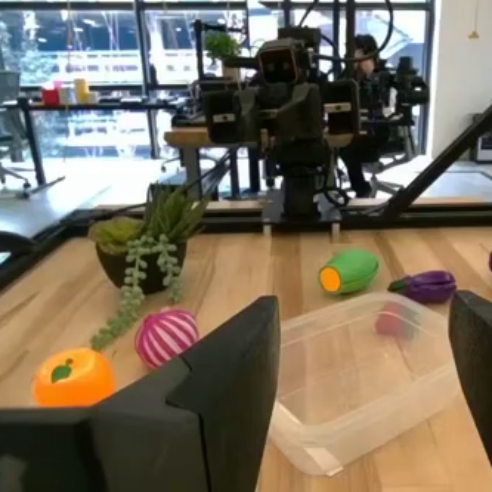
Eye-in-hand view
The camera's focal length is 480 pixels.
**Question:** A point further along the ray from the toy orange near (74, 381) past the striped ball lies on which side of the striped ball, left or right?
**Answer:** right

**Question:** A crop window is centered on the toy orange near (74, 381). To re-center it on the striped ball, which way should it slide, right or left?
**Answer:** right

